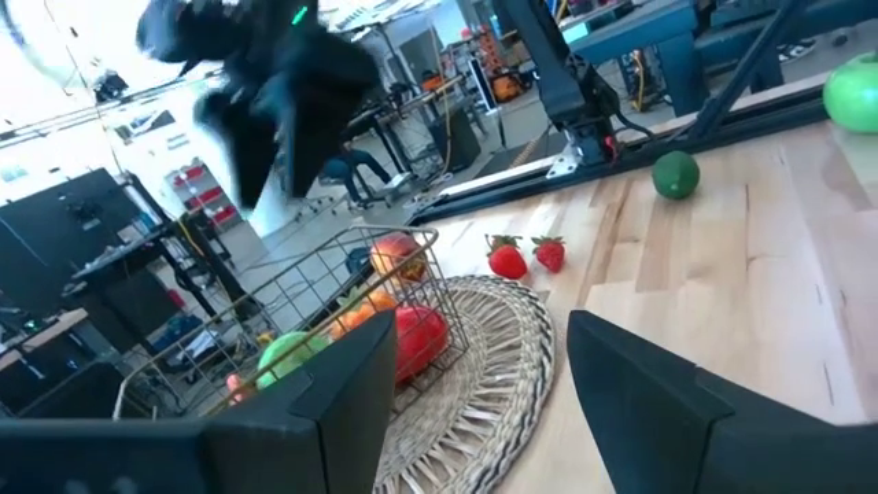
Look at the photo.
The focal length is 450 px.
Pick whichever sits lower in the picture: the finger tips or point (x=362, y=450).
point (x=362, y=450)

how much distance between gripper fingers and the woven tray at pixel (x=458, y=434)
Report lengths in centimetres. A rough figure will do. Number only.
26

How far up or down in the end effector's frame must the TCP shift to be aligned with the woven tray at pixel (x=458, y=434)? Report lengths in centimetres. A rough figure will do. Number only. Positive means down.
19

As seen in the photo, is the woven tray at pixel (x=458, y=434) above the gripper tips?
no

